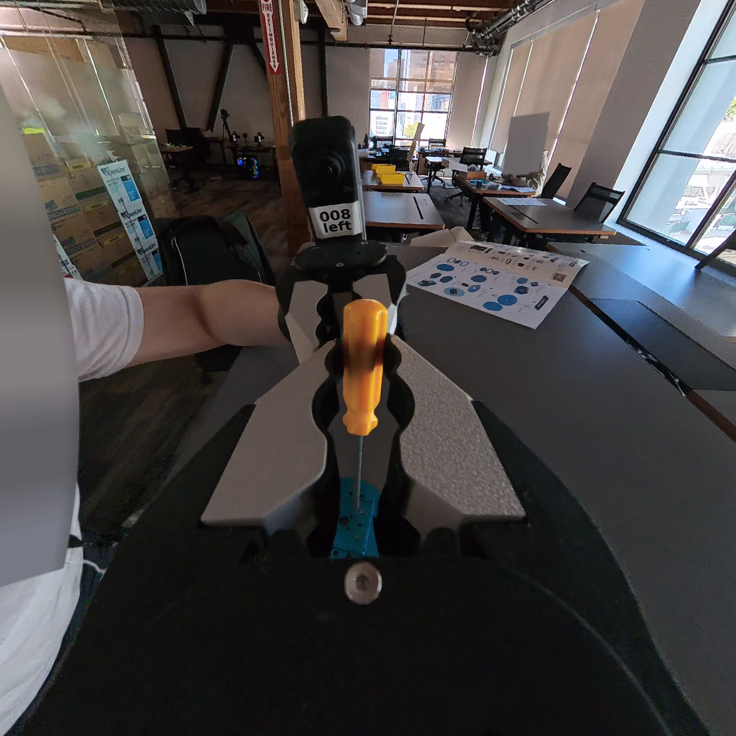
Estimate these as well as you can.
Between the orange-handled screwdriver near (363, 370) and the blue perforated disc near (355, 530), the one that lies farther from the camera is the blue perforated disc.
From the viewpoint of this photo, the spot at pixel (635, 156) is 12.8 ft away.
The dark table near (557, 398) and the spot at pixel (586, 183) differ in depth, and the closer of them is the dark table near (557, 398).
